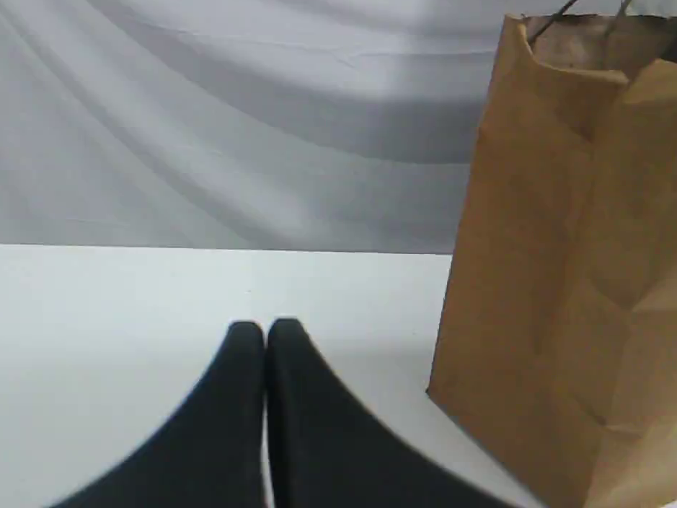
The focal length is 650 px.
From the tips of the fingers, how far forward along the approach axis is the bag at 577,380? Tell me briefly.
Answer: Something like 0.193 meters.
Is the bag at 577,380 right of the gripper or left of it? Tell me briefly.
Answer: The bag at 577,380? right.
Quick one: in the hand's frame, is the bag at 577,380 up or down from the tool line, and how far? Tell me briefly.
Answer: You need 0.136 meters down.
